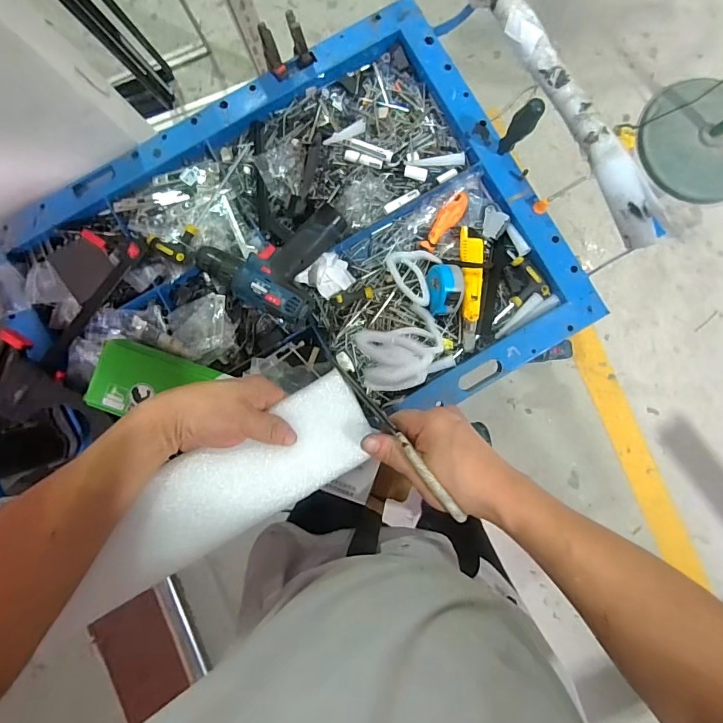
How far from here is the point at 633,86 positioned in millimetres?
1374

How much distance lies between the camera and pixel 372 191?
655 mm

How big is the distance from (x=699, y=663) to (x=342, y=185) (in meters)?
0.662

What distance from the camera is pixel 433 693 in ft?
0.894

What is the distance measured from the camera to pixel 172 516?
406 millimetres

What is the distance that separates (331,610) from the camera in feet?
1.176

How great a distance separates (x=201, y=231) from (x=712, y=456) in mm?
1607

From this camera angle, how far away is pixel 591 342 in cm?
136.7

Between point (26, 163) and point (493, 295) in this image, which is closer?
point (493, 295)

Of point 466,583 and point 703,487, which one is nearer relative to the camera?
point 466,583

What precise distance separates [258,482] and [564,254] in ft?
1.742

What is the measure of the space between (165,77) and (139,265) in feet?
3.632

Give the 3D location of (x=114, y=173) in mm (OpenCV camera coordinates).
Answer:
(-380, -292, 669)

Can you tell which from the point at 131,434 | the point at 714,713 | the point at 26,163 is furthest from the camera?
the point at 26,163

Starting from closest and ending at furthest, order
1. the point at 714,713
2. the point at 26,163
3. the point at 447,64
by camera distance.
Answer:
the point at 714,713 → the point at 447,64 → the point at 26,163

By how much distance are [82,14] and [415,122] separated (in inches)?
34.20

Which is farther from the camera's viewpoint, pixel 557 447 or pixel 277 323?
pixel 557 447

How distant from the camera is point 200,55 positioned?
1389mm

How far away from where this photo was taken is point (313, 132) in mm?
685

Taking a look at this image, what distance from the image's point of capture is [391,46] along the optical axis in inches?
26.13

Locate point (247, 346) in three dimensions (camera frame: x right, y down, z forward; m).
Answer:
(-0.170, -0.025, 0.664)

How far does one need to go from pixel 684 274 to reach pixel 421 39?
1.242 metres

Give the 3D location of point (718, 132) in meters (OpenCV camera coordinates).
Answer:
(1.145, -0.737, 1.293)
